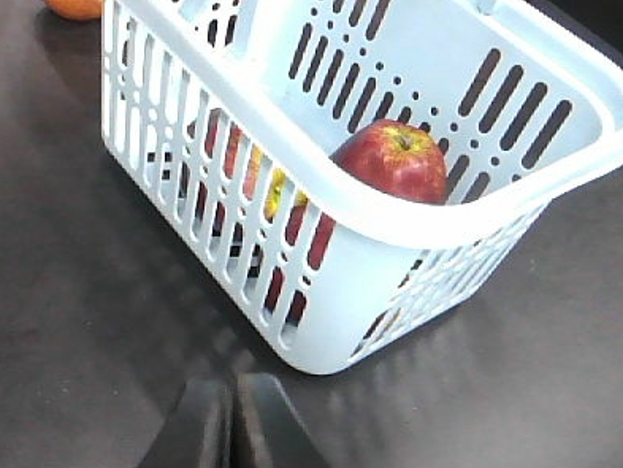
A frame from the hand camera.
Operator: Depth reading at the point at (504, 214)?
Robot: Around 34.0 centimetres
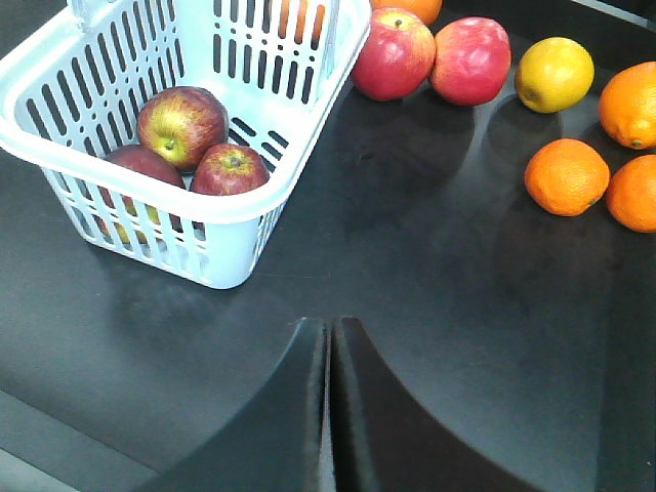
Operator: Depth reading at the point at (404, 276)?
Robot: Around 47.2 centimetres
